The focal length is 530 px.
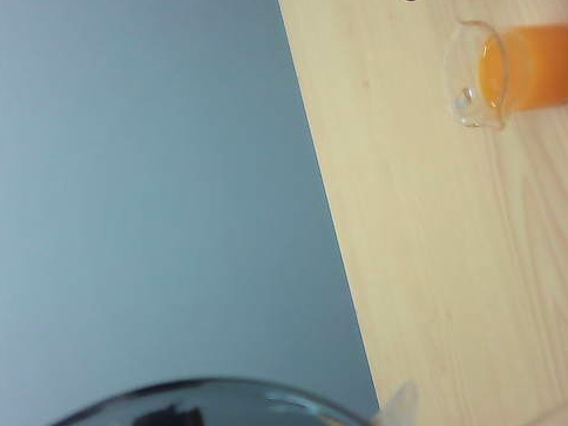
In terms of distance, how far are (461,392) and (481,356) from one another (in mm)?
60

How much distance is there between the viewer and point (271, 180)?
5.284 ft

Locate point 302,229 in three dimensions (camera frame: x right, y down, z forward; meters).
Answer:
(0.055, 0.049, 1.591)

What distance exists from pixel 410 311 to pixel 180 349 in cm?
97.1

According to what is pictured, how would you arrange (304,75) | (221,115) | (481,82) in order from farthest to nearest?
(221,115), (304,75), (481,82)

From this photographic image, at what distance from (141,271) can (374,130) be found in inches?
39.35

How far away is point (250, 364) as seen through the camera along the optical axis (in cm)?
144.8

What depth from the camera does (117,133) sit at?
58.63 inches

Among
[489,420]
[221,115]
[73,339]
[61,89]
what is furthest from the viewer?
[221,115]

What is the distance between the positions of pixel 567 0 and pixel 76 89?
4.572ft

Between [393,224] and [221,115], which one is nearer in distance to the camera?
[393,224]

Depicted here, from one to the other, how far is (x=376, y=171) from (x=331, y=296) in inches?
39.98

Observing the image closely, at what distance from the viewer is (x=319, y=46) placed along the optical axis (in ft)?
2.215

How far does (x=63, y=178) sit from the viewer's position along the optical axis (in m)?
1.408

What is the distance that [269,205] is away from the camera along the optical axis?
5.193 feet

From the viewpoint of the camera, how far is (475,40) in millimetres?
393

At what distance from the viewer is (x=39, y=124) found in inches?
55.92

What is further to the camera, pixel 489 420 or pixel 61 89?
pixel 61 89

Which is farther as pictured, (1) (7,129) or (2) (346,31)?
(1) (7,129)

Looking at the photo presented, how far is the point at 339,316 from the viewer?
154.7 cm

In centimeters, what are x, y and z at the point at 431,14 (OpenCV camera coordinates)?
(12.1, -16.3, 44.6)

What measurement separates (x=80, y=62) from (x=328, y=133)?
3.519ft

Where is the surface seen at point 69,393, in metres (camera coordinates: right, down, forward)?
(-0.529, 0.447, 1.309)
